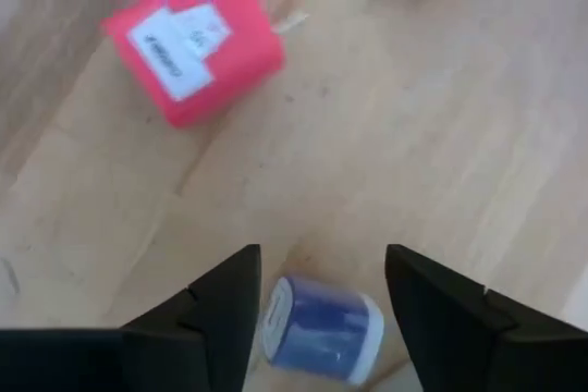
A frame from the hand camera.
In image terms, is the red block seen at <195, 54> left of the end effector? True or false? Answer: true
